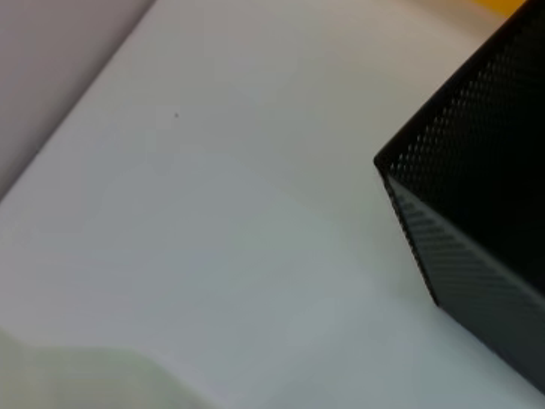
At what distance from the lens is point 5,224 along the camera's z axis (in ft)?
1.247

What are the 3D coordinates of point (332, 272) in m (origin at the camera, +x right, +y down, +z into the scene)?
(0.022, 0.025, 0.330)

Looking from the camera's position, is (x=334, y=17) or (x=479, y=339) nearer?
(x=479, y=339)

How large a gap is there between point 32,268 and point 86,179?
0.041 meters

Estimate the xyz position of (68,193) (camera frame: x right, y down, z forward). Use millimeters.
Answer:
(-83, -4, 378)

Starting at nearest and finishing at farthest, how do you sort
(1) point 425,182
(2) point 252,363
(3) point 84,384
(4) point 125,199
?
(1) point 425,182 < (3) point 84,384 < (2) point 252,363 < (4) point 125,199

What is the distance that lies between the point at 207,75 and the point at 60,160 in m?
0.070

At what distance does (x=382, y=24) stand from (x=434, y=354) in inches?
5.39

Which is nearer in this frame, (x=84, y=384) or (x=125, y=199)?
(x=84, y=384)

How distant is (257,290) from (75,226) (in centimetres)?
8.4

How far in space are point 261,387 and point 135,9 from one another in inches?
7.01

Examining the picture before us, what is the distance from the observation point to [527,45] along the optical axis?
23.9 centimetres

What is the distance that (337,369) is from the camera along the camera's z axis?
0.315 meters

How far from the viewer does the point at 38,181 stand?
1.260 feet

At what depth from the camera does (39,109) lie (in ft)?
1.261

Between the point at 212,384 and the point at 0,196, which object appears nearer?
the point at 212,384

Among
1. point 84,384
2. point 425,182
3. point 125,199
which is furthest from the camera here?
point 125,199

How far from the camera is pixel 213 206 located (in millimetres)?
356

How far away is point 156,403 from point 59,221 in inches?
4.77

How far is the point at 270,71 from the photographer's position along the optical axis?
14.71 inches

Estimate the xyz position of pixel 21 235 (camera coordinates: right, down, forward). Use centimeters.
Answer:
(-10.1, 1.3, 37.6)

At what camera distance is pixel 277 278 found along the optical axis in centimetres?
33.6

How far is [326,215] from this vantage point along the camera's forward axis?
0.340 m
